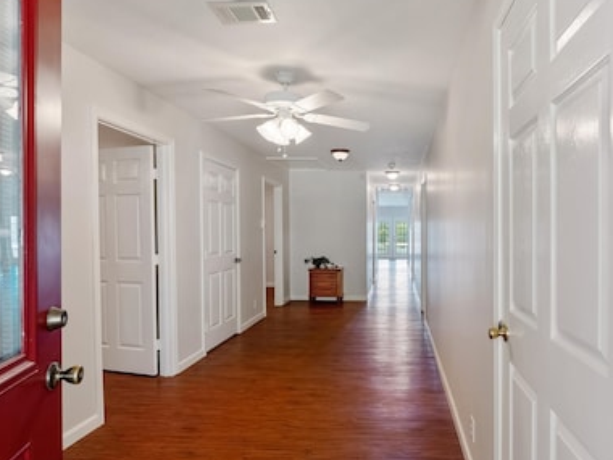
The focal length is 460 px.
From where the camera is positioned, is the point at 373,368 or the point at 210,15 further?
the point at 373,368

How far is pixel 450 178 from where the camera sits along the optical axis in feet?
10.5

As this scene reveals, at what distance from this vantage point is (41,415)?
1.24m

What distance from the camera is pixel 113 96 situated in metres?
3.39

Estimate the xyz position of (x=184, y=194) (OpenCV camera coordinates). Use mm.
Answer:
(-1058, -328, 4425)

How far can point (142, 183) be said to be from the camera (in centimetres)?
418

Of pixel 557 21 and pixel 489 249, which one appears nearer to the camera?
pixel 557 21

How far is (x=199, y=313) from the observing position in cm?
472

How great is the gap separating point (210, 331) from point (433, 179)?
2798mm

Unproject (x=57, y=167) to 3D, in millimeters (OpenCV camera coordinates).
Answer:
(-621, -164, 1305)

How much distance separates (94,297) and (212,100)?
1743mm

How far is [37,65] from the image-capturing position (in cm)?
120

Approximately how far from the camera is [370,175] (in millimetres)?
8085

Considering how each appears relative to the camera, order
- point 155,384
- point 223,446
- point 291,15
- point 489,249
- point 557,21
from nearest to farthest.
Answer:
1. point 557,21
2. point 489,249
3. point 291,15
4. point 223,446
5. point 155,384

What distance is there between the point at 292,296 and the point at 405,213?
373 inches

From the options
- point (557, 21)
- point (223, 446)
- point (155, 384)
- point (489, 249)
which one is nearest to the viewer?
point (557, 21)

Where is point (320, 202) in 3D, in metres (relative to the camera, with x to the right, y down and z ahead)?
(0.29, -0.49, 8.19)

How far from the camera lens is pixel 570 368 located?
0.97m

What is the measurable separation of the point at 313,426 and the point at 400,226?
14.5 m

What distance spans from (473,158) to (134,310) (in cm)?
321

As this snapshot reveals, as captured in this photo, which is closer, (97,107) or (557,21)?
(557,21)

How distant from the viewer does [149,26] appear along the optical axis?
2.55 metres

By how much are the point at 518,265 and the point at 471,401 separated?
1189 millimetres
